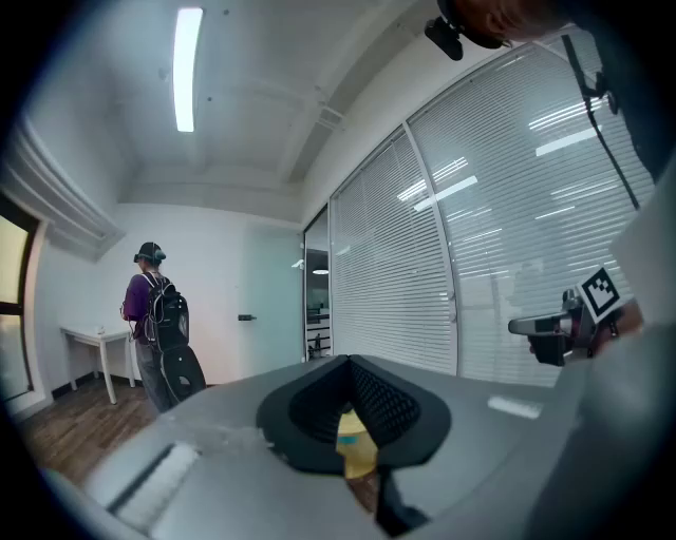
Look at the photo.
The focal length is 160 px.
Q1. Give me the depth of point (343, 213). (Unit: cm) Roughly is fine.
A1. 144 cm

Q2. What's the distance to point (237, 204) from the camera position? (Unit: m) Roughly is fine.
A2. 1.94 m

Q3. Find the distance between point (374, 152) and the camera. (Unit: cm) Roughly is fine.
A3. 104 cm

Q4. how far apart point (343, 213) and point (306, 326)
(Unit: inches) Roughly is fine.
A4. 64 in

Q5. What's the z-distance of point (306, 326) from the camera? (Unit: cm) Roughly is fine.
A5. 220 cm

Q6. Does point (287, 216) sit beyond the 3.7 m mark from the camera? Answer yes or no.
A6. no

